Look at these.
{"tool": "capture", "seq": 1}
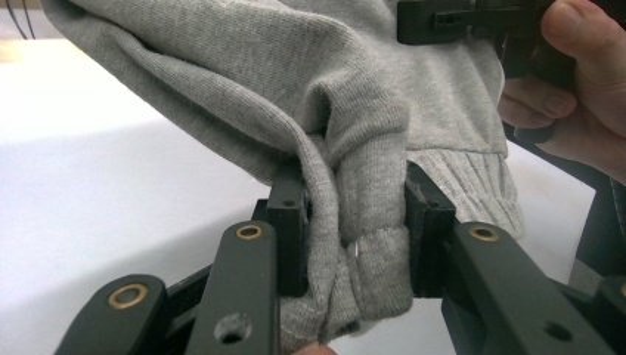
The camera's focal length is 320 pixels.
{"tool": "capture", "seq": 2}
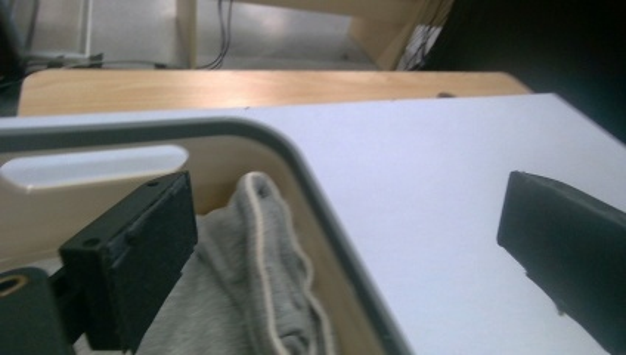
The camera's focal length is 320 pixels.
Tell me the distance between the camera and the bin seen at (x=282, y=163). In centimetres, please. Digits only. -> 19
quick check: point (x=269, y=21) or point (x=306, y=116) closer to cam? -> point (x=306, y=116)
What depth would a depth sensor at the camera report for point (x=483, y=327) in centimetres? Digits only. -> 24
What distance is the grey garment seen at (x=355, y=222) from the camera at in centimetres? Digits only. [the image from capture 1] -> 9
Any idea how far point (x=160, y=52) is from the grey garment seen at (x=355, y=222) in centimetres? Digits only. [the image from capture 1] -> 8
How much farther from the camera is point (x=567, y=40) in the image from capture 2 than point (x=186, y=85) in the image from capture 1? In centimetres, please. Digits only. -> 92
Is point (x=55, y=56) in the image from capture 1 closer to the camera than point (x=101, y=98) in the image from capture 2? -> No.
